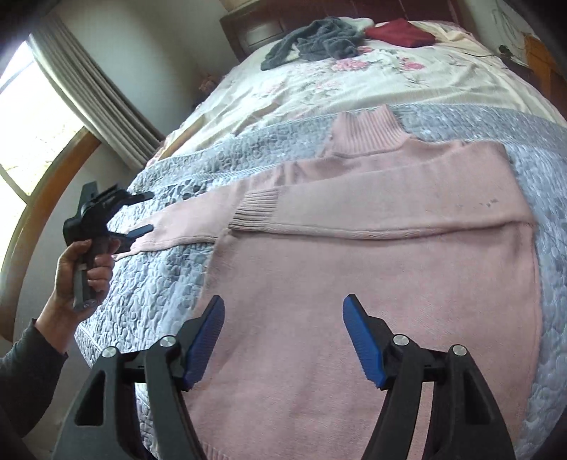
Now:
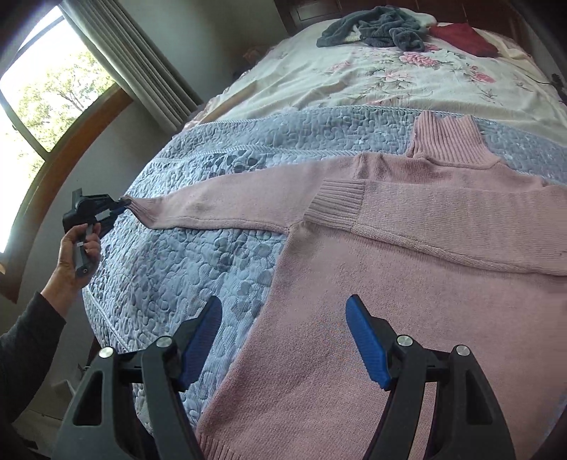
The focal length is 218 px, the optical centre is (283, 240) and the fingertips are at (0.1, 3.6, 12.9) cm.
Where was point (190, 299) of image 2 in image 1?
[149, 306]
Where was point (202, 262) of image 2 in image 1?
[159, 275]
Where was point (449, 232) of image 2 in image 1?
[352, 213]
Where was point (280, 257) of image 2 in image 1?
[209, 261]
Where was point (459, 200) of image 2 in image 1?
[364, 183]
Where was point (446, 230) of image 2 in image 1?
[349, 212]
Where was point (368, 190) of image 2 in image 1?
[281, 194]
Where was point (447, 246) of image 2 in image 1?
[349, 225]
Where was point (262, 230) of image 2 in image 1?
[200, 242]
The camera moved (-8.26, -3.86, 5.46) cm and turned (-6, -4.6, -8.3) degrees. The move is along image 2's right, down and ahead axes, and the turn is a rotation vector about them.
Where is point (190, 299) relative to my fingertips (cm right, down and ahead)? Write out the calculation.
Match in image 1: (149, 306)
Lens distortion: too large to triangulate
Estimated depth ~ 29.4 cm
Right of the camera ~ -13.8 cm
Down from the camera ~ 8.8 cm
Offset = (right, down, depth) - fingertips = (-13.8, 8.8, 29.4) - (0.1, 3.6, 12.9) = (-13.9, 5.2, 16.5) cm
Between the fingers? no
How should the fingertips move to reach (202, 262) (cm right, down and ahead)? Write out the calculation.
Match in image 1: (159, 275)
Lens distortion: too large to triangulate
Estimated depth ~ 32.8 cm
Right of the camera ~ -12.8 cm
Down from the camera ~ 3.4 cm
Offset = (right, down, depth) - fingertips = (-12.8, 3.4, 32.8) - (0.1, 3.6, 12.9) = (-12.9, -0.2, 19.9) cm
Between the fingers? no
